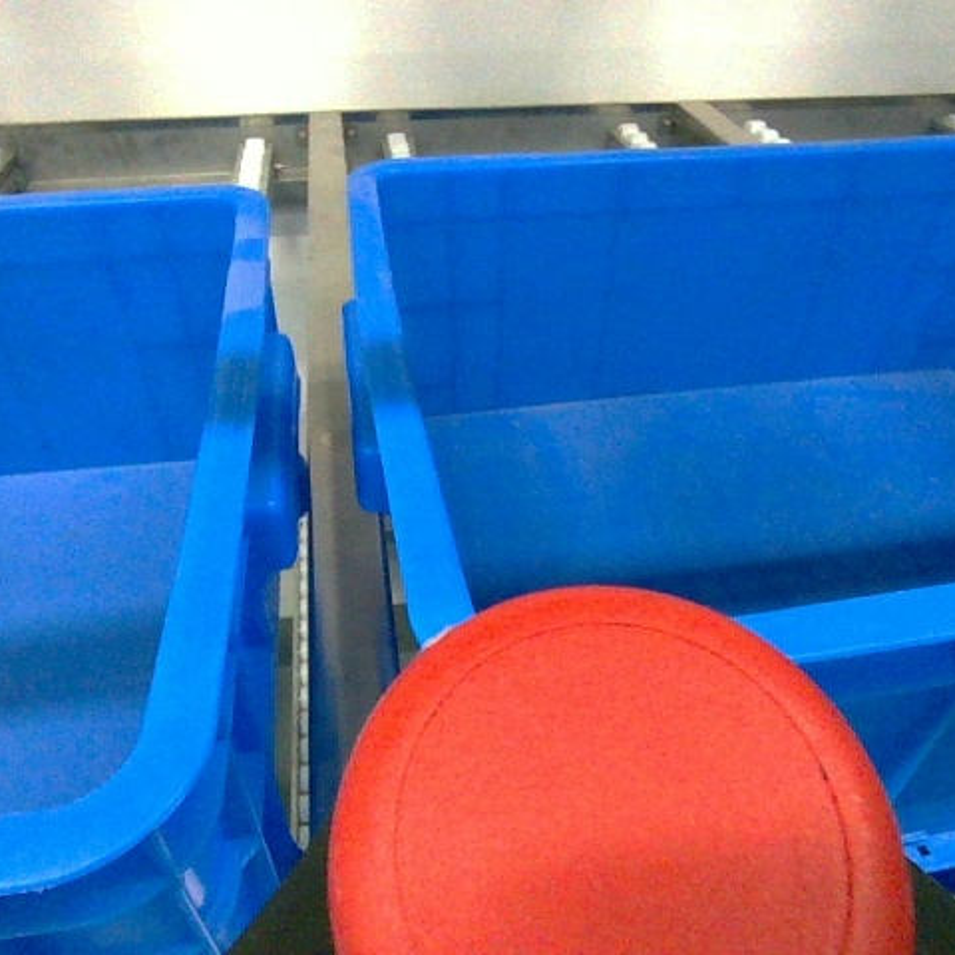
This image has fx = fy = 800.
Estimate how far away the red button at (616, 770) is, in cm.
7.0
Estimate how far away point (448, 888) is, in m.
0.065
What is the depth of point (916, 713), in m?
0.215
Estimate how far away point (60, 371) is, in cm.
41.1
